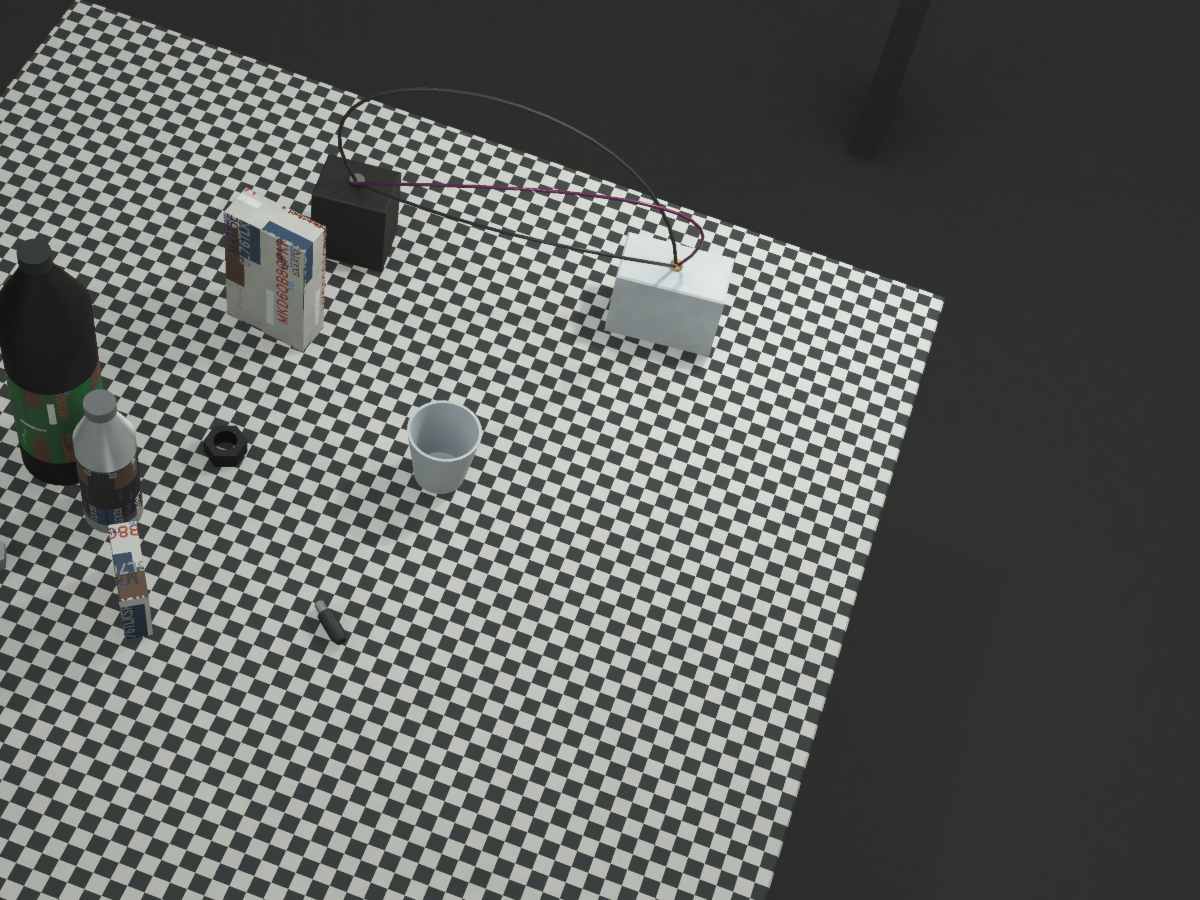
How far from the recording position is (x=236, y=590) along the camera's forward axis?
186.4 cm

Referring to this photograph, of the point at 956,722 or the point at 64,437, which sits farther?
the point at 956,722

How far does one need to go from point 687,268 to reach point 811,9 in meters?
1.504

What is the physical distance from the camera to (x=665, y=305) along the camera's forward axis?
2061 mm

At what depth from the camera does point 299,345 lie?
6.676 feet

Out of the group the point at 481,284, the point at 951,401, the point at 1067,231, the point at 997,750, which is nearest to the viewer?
the point at 481,284

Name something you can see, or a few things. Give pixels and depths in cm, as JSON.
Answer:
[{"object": "nut", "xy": [222, 437], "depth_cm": 195.4}, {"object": "bottle", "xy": [47, 360], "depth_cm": 173.8}]

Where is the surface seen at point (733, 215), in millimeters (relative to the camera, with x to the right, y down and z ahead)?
(219, -385, 3091)

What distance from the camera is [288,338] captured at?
2.035 m

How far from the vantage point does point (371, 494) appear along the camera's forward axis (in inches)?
76.78

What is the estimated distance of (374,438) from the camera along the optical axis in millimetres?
1991

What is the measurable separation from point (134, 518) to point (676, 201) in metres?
1.429

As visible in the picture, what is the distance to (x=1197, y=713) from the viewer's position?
8.740 feet

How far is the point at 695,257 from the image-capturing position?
207.1 centimetres

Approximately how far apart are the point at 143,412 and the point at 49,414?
17.2cm

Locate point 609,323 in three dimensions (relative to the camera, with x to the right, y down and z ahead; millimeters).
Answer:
(11, -141, 2105)

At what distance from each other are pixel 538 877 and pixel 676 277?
2.219 feet

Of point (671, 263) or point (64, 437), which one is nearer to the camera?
point (64, 437)
